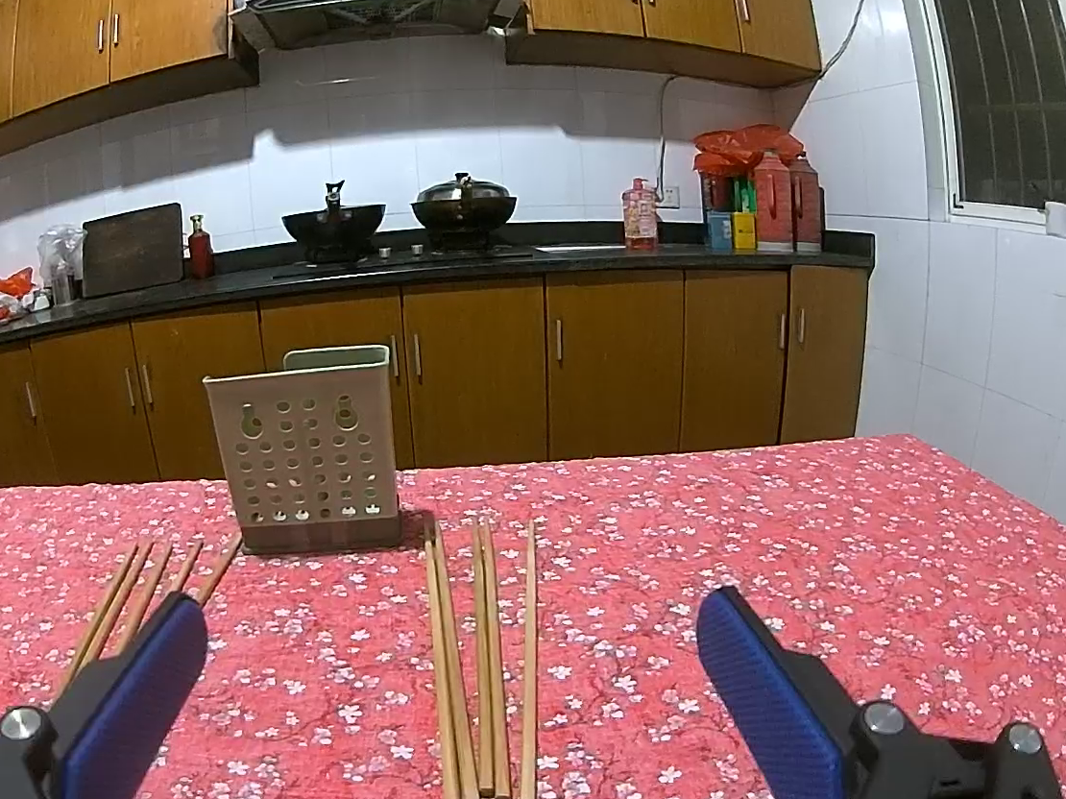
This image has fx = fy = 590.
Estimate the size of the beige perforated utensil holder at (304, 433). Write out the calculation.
True size: about 15.8 cm
Edge pixels: (295, 351), (310, 551)
Size in the image = sqrt((310 - 295)^2 + (551 - 351)^2) = 201 px
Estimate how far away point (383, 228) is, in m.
1.976
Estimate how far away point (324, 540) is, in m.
0.447
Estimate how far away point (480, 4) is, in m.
1.507
